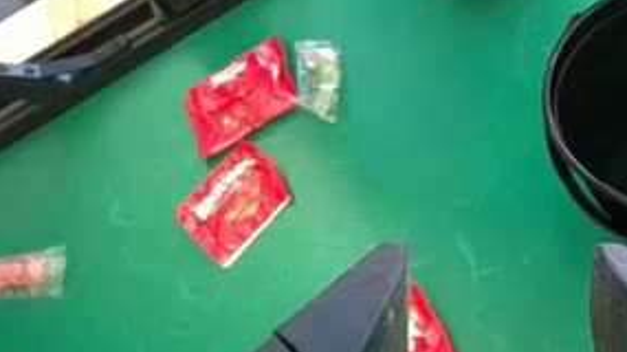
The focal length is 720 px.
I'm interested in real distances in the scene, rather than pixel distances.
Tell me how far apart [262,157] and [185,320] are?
12.7 cm

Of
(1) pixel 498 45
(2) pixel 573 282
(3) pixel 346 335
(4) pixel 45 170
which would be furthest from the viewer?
(4) pixel 45 170

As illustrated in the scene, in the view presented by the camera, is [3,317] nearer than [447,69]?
No

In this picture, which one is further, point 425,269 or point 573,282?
point 425,269

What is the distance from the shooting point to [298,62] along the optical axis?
570mm

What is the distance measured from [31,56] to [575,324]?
0.557 m

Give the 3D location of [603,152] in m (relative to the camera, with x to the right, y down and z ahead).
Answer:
(0.170, -0.014, 0.400)

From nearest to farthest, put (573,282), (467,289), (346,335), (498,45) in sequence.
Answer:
(346,335), (573,282), (467,289), (498,45)

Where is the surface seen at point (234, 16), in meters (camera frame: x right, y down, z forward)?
(-0.067, -0.143, 0.662)

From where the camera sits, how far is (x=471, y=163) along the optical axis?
476 millimetres

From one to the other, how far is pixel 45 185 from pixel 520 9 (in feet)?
1.362

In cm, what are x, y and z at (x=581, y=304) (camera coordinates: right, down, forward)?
(15.4, 7.4, 39.4)

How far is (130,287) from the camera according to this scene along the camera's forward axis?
0.546 metres

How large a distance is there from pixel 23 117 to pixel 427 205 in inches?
15.70

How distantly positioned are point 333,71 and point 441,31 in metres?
0.089

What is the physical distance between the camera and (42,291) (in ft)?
1.901

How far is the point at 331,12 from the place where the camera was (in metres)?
0.613

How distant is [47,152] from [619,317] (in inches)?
25.17

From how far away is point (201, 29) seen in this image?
2.203 ft

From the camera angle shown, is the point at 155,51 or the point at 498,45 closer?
the point at 498,45

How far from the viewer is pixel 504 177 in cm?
45.9

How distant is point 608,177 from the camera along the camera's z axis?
15.87 inches

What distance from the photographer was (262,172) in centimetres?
54.0
